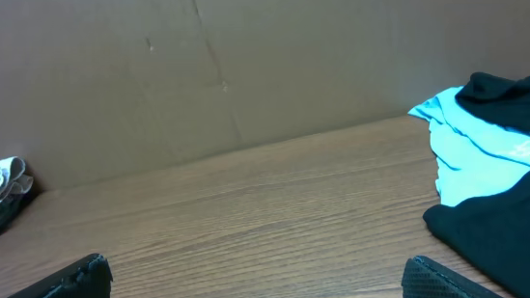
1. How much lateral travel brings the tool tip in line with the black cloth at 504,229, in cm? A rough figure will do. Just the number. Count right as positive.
24
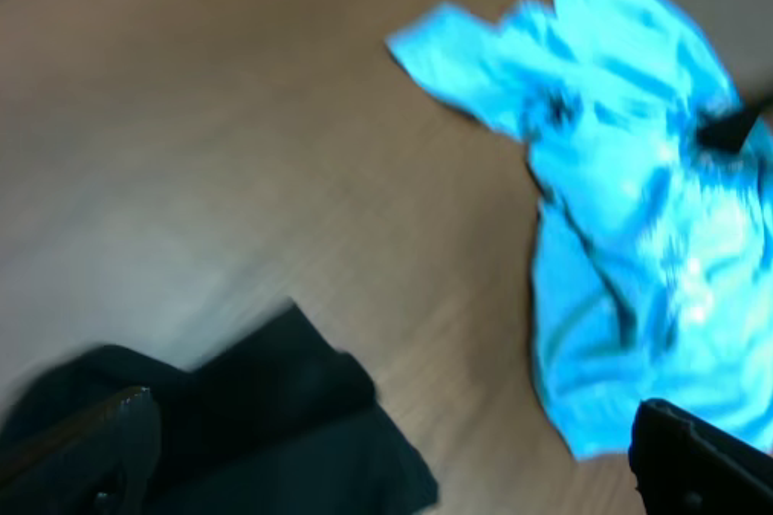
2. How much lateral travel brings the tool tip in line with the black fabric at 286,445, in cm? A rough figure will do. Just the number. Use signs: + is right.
-7
